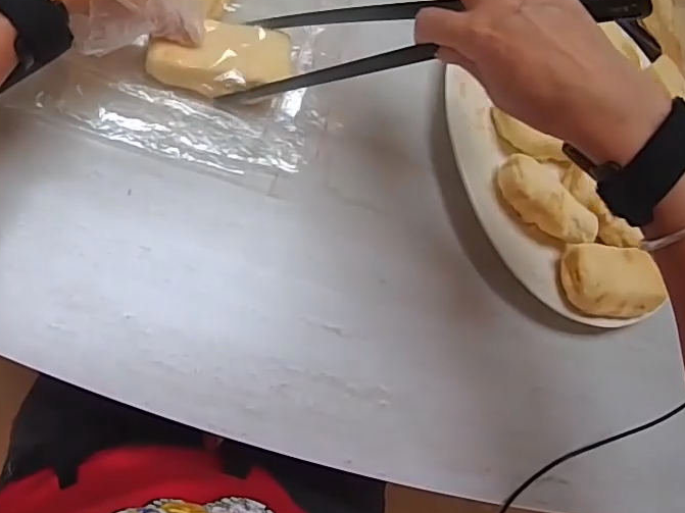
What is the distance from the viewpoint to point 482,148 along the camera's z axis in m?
0.474

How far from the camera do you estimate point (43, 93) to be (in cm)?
36.0

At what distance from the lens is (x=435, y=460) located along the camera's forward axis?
1.394 feet

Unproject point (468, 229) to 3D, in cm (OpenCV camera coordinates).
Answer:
(9.8, -1.8, 47.6)

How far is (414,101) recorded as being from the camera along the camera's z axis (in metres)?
0.474

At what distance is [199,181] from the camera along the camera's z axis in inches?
15.70

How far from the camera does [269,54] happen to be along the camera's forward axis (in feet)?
1.288

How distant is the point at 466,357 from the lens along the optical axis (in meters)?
0.456

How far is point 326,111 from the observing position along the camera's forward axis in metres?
0.443

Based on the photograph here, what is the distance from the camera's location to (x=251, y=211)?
0.411 meters

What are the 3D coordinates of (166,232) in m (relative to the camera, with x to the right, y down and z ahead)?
(-0.111, -0.015, 0.386)

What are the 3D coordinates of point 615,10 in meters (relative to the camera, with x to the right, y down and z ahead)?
(0.161, -0.127, 0.308)
